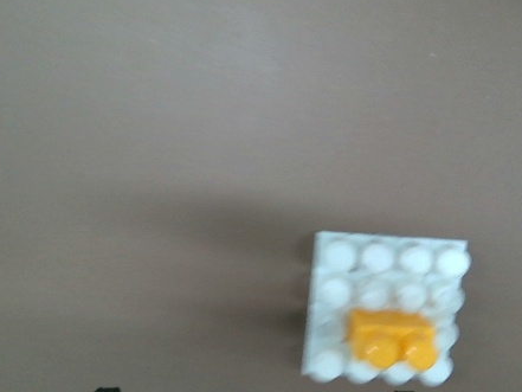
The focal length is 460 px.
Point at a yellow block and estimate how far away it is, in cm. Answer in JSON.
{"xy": [385, 339], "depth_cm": 35.8}
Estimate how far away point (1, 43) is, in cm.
33.6
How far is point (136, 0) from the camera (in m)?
0.34
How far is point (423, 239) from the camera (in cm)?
39.1
